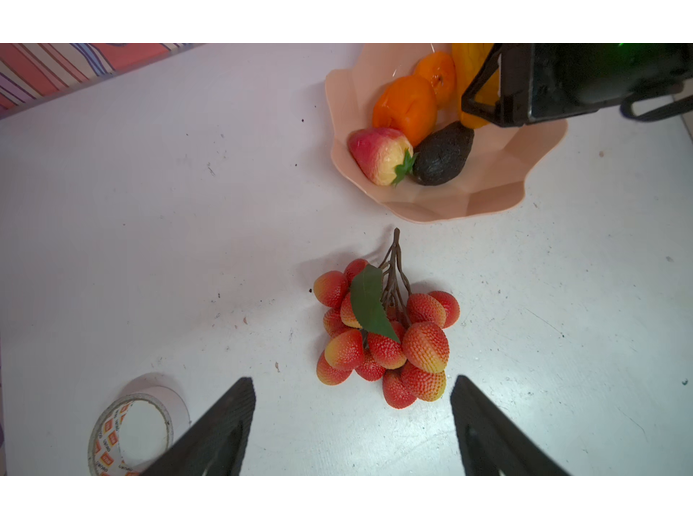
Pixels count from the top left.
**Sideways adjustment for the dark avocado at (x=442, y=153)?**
Right by 10.5 cm.

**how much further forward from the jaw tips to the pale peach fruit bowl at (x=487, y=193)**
20.1 cm.

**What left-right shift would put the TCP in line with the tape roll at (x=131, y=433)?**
Left by 24.3 cm.

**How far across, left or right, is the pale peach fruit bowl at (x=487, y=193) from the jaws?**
Right by 15.5 cm.

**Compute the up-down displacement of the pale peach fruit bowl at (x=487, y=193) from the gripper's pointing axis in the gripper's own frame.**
Up by 2.6 cm.

